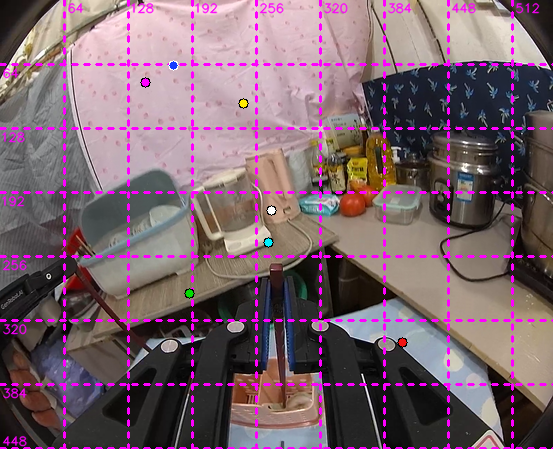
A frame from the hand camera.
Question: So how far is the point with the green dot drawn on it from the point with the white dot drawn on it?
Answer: 371 millimetres

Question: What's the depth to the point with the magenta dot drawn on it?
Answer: 518 millimetres

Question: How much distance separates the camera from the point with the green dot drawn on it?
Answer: 504 millimetres

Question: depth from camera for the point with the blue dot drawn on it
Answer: 534 millimetres

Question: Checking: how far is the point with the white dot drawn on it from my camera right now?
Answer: 710 millimetres

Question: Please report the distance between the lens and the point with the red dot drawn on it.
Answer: 303 millimetres

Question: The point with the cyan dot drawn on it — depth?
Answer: 621 millimetres

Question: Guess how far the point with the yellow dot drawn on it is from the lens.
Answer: 703 millimetres

